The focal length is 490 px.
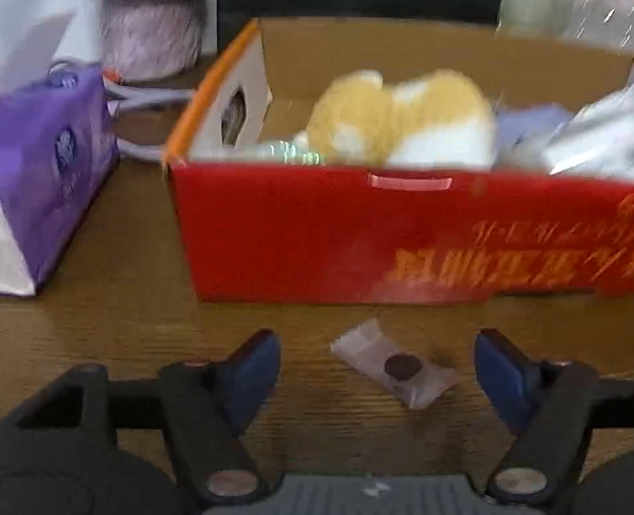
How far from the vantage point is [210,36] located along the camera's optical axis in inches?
19.44

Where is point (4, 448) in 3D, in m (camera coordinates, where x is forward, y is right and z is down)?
(0.063, -0.050, 0.031)

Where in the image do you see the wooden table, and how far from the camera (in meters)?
(53, 356), 0.196 meters

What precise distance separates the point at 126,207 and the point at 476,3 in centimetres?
33.6

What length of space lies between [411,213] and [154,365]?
0.396 feet

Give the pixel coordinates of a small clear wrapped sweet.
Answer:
(393, 365)

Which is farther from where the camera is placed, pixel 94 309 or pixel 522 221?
pixel 94 309

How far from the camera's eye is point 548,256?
7.68 inches

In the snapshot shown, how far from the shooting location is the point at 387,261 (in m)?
0.198

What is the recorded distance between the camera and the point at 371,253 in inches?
7.67

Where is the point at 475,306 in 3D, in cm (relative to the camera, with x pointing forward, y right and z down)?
(21.6, 7.1, 2.3)

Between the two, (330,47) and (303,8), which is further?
(303,8)

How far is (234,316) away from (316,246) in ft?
0.171

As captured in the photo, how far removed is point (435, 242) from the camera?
190 mm

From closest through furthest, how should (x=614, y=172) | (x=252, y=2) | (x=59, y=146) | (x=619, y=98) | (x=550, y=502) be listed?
(x=550, y=502), (x=614, y=172), (x=59, y=146), (x=619, y=98), (x=252, y=2)

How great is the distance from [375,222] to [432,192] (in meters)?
0.025

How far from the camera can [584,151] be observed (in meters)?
0.204

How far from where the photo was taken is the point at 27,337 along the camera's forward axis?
0.666ft

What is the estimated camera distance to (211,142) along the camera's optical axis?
23.2cm
